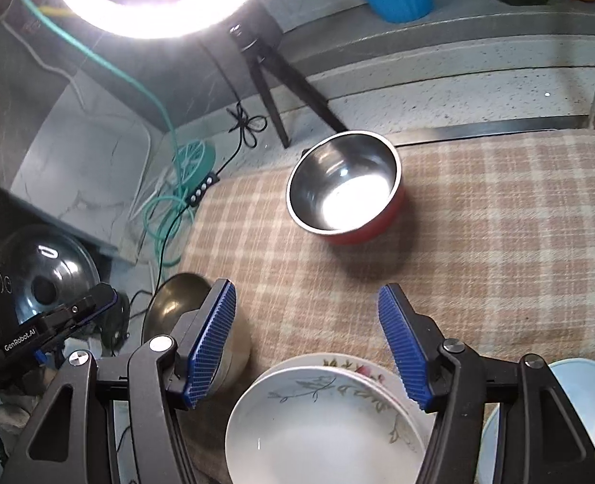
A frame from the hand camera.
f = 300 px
Prompt: Which of the spot at column 490, row 171 or the spot at column 187, row 401 is the shorter distance from the camera?
A: the spot at column 490, row 171
B: the spot at column 187, row 401
Response: B: the spot at column 187, row 401

Prompt: Tell me how far into the scene the spot at column 90, row 148 sits, measured from the camera.
A: 67.2 inches
B: 18.8 inches
C: 35.6 inches
D: 10.0 inches
Response: B: 18.8 inches

Prompt: How far away from the viewer does the spot at column 266, row 243 sit?
A: 19.9 inches
B: 13.8 inches
C: 28.8 inches
Response: B: 13.8 inches

